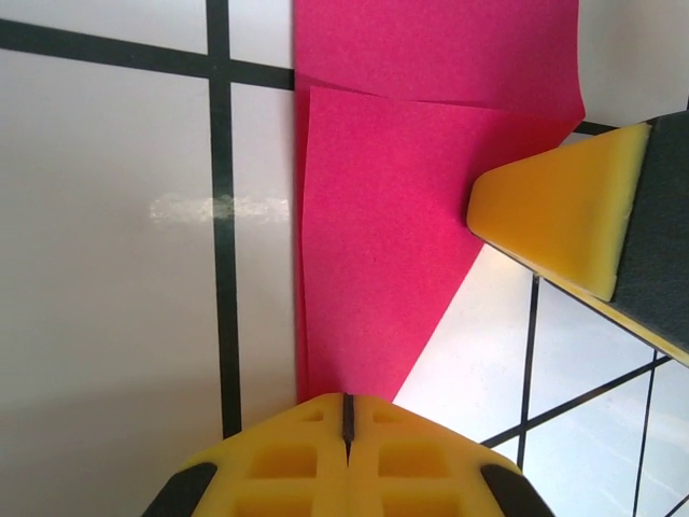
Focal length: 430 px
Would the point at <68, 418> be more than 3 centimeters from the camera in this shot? yes
